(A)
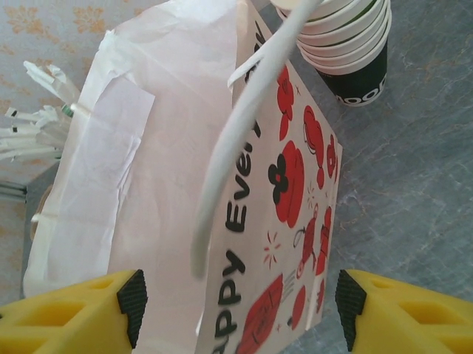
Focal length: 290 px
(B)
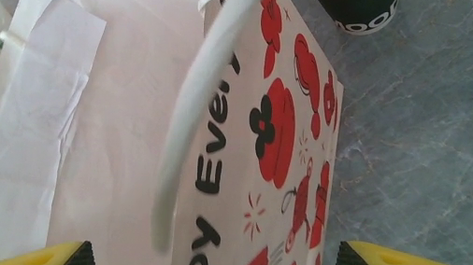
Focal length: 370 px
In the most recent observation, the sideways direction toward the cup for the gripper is right.
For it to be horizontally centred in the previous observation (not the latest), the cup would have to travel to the left.
